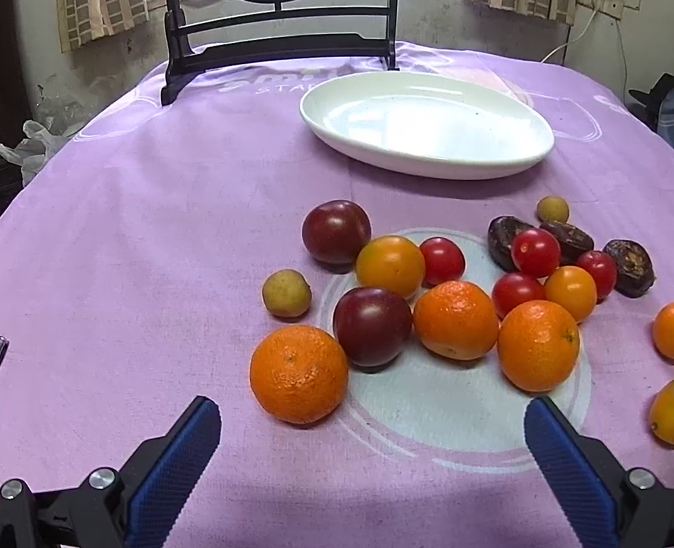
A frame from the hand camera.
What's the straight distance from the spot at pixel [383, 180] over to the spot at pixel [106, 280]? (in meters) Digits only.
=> 0.229
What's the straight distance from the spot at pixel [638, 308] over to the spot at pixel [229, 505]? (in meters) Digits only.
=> 0.279
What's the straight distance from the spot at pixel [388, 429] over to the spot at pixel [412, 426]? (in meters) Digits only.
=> 0.011
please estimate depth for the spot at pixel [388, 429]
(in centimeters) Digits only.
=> 16.0
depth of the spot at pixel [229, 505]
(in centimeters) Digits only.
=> 13.7
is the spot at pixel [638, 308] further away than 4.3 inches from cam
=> Yes
